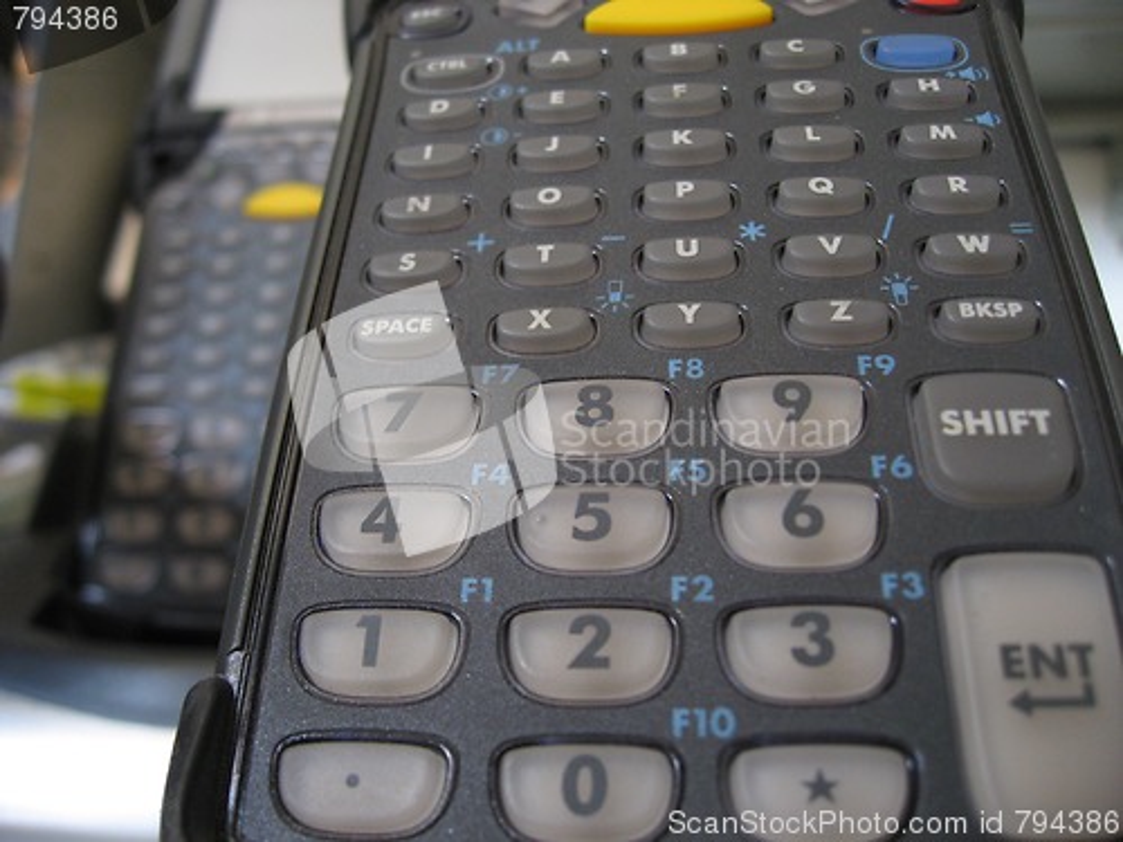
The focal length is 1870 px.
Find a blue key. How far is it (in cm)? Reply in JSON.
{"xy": [915, 52], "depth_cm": 19.2}
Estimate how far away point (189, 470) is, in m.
0.232
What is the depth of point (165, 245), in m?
0.259
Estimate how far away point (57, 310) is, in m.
0.267
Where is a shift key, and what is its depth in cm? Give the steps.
Position in the image: (996, 438)
Endpoints: (912, 418), (1076, 459)
Size in the image = √((1076 − 912)² + (459 − 418)²) = 169 px
True size ≈ 1.5 cm
Depth = focal length × true size / size in the image = 1870 × 1.5 / 169 = 16.6 cm
